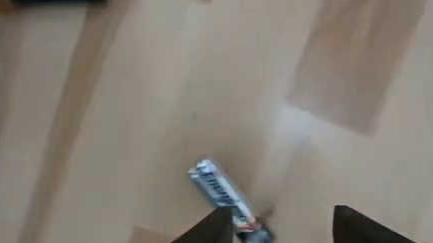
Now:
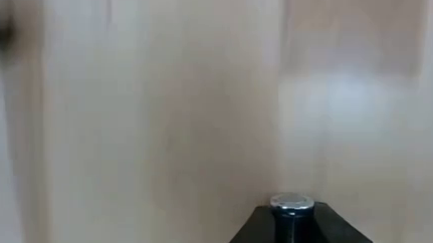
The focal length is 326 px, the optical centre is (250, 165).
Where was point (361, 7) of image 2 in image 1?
[368, 79]
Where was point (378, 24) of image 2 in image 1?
[375, 93]
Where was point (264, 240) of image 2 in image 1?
on the gripper
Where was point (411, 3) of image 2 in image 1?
[398, 88]
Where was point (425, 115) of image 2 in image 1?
[384, 163]
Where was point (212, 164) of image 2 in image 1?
[238, 145]
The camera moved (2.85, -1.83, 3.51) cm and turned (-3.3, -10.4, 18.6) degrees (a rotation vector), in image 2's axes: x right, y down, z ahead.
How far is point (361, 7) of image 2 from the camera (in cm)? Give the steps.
Same point in image 1: (368, 79)
Lens distortion: small
Without the rotation = (368, 79) rotated by (3.3, 10.4, -18.6) degrees = (401, 4)
Parallax in x = 401 - 361 = 40 px
Pixels from centre = 401 - 250 = 151 px
Depth = (focal length * move right - pixels from centre * move ahead) / parallax = (326 * 2.85 - 151 * 3.51) / 40 = (929.1 - 530.01) / 40 = 399.09 / 40 = 10.0 cm
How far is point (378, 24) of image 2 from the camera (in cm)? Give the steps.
Same point in image 1: (375, 93)
Lens distortion: small
Without the rotation = (375, 93) rotated by (3.3, 10.4, -18.6) degrees = (414, 16)
Parallax in x = 414 - 378 = 36 px
Pixels from centre = 414 - 250 = 164 px
Depth = (focal length * move right - pixels from centre * move ahead) / parallax = (326 * 2.85 - 164 * 3.51) / 36 = (929.1 - 575.64) / 36 = 353.46 / 36 = 9.8 cm
